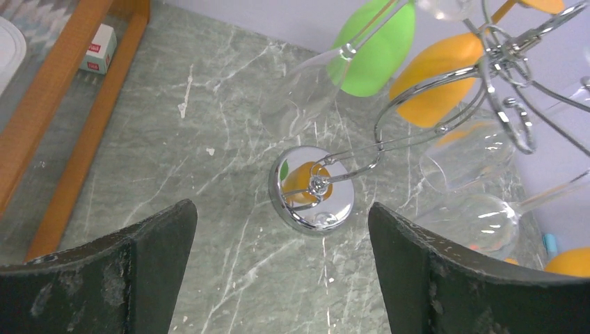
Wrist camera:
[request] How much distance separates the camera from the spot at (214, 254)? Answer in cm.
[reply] Roughly 38.7 centimeters.
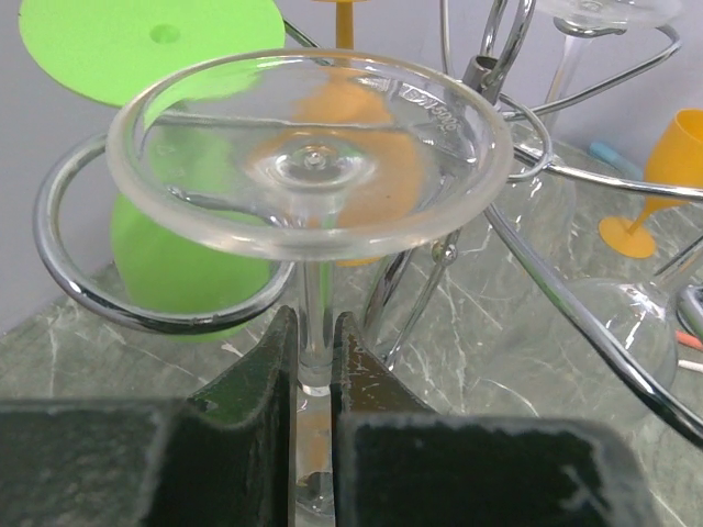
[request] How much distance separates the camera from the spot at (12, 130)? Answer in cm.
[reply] Roughly 34.9 centimeters.
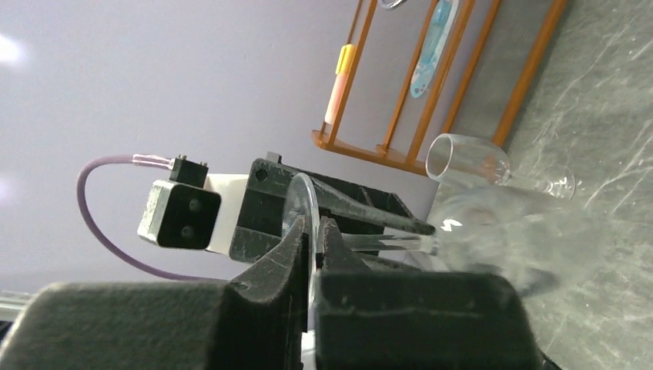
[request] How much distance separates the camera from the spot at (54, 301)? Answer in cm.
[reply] Roughly 3.3 centimeters.
